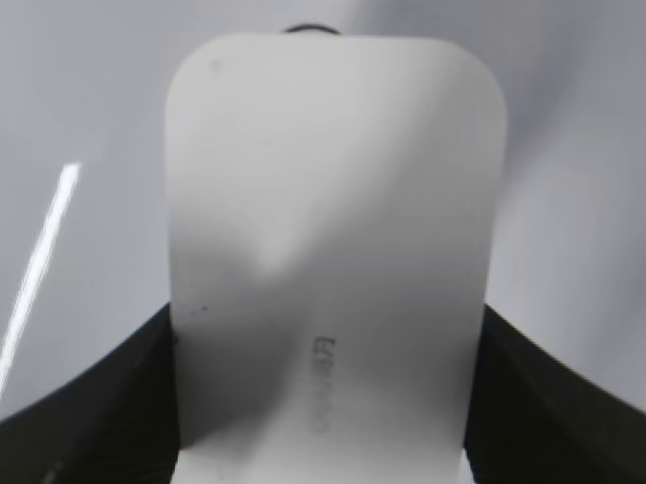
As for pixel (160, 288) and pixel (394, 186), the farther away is pixel (160, 288).
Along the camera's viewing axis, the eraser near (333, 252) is 3.9 inches out.
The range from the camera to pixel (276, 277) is 3.9 inches.
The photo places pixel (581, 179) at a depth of 8.6 inches.
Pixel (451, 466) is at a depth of 4.1 inches.
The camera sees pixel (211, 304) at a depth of 4.0 inches.
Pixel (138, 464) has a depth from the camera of 3.3 inches.
